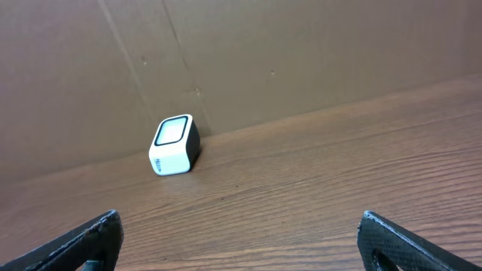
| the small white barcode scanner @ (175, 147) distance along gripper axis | 38 centimeters |
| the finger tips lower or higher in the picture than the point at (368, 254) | higher |
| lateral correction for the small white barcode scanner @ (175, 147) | left |
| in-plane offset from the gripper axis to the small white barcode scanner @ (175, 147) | left 14 centimeters, then down 16 centimeters |
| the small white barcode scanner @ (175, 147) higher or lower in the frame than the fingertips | higher |
